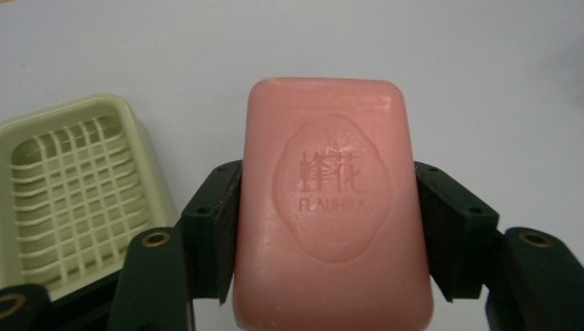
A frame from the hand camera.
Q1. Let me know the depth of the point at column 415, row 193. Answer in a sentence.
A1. The depth is 8.5 cm.

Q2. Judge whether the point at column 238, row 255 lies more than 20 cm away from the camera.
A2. No

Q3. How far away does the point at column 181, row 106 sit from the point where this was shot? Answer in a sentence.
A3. It's about 23.6 cm away.

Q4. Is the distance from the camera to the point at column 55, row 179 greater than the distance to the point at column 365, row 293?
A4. Yes

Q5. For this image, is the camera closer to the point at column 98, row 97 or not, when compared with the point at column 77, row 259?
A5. No

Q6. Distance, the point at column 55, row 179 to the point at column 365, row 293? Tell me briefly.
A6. Just about 20.2 cm.

